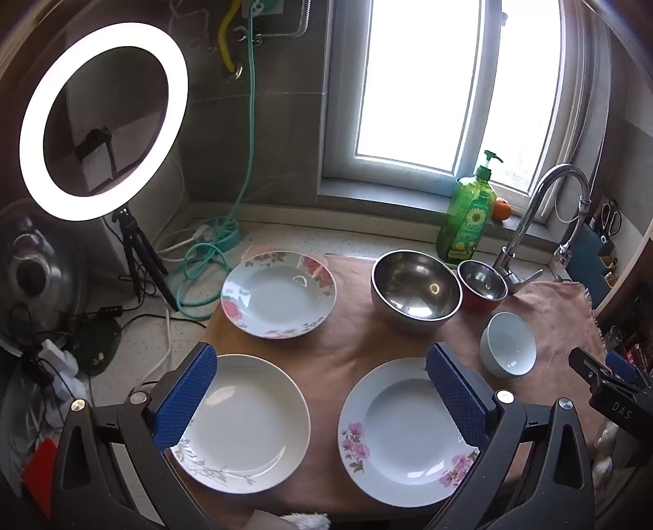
> How far into the scene is point (152, 339), counting from the camera? Tell me briefly.
About 36.0 cm from the camera.
> I want the depth gap: how far behind point (287, 288) is point (279, 213)? Tell me briefly.
Around 18.3 cm, I think.
> Is point (499, 339) or is point (445, 138) the farther one from the camera? Answer in a sentence.
That would be point (445, 138).
> Not the pixel distance, the real one: how far is point (480, 199) from point (287, 288)? Tell me briefly.
~42.1 cm
> How far do you reckon point (152, 339) is from point (445, 138)? Tell me briefly.
roughly 82.7 cm
